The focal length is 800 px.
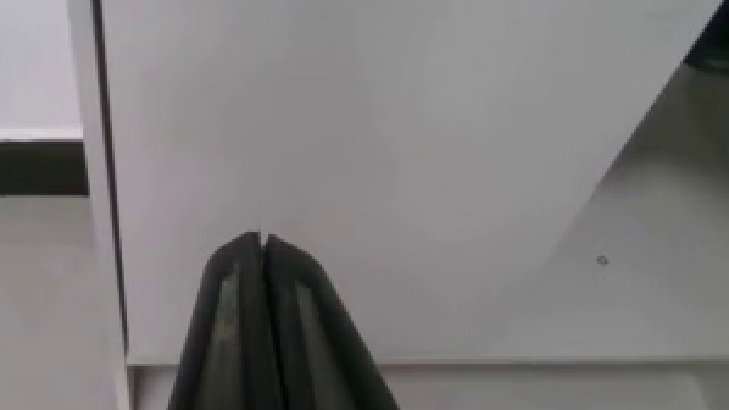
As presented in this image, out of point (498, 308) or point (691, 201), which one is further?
point (691, 201)

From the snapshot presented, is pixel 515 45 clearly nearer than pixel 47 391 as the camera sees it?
Yes

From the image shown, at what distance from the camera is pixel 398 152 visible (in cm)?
34.0

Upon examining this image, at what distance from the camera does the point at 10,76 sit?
0.543 metres

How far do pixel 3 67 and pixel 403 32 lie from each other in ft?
1.178

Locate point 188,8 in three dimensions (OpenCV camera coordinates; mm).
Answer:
(-59, -65, 268)

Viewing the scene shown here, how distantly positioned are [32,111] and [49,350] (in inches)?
6.96

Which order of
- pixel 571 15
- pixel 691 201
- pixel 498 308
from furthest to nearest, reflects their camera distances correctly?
1. pixel 691 201
2. pixel 498 308
3. pixel 571 15

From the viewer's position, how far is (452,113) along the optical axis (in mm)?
328

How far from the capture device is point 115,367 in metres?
0.441

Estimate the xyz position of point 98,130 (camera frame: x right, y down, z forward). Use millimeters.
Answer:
(-101, -29, 297)

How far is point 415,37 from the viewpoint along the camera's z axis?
297mm

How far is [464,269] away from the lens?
16.21 inches

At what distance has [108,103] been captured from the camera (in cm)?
29.1

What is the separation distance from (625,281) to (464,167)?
8.77 inches

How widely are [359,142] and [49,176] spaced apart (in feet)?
1.202

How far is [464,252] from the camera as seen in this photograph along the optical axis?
40.1 centimetres

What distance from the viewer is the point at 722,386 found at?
1.976ft

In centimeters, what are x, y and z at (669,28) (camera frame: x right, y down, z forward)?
(10.3, -6.0, 31.5)

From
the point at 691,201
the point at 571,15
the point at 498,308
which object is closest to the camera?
the point at 571,15

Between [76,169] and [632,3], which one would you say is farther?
[76,169]

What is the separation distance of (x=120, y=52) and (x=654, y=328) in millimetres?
375

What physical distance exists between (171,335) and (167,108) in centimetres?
16.4
